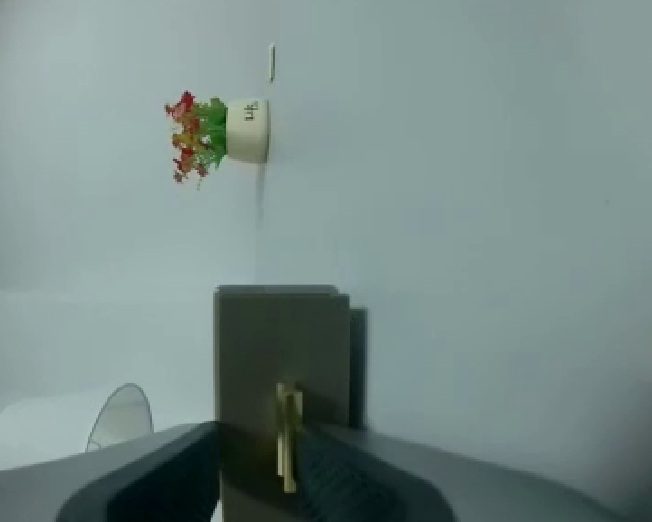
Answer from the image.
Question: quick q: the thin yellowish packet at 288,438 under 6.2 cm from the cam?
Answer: No

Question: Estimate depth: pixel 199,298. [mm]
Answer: ~795 mm

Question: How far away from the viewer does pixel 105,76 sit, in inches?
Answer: ~28.9 in

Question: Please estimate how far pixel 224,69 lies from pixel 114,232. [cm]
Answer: ~73.4 cm

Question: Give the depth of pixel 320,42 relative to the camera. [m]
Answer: ~0.175 m

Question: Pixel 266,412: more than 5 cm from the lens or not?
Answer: Yes

